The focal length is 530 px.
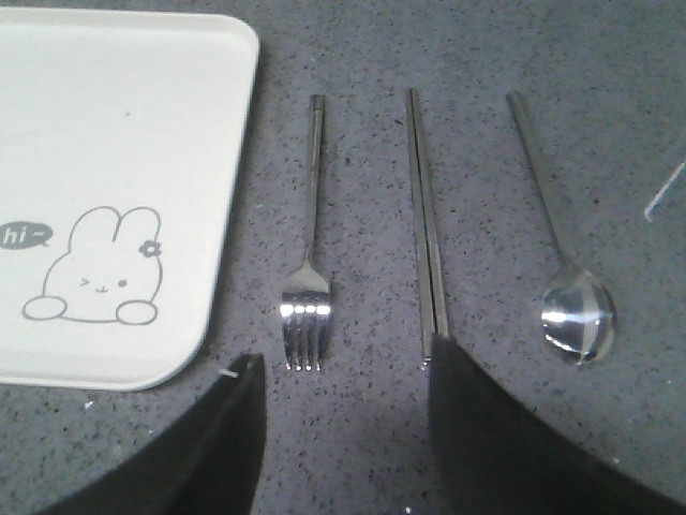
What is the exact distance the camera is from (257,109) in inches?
13.47

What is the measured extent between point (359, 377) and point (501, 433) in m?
0.178

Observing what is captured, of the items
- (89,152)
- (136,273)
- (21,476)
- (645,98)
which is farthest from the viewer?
(645,98)

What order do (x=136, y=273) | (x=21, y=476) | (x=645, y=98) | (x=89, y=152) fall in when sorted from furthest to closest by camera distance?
(x=645, y=98) → (x=89, y=152) → (x=136, y=273) → (x=21, y=476)

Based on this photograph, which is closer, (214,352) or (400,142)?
(214,352)

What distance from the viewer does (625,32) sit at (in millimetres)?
381

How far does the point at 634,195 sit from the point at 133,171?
0.292 metres

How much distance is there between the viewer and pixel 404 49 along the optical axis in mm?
372

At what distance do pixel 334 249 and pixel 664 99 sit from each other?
0.794ft

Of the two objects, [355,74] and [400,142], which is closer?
[400,142]

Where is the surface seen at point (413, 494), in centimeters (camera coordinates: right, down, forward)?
(3.1, 10.6, 22.7)

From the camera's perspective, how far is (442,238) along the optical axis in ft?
0.958

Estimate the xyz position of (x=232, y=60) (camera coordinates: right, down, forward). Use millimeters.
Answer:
(-74, -126, 363)

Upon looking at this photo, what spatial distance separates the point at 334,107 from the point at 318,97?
0.013m

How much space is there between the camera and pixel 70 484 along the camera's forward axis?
0.749ft

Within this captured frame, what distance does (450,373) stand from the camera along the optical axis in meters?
0.099

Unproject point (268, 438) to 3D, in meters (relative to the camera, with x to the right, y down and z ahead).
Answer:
(-0.032, 0.087, 0.238)

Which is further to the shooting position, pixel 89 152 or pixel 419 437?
pixel 89 152

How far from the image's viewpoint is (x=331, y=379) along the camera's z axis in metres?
0.252

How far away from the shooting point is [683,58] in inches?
14.45

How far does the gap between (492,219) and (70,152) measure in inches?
9.98

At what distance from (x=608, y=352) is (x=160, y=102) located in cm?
29.8

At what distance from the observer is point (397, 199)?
305mm
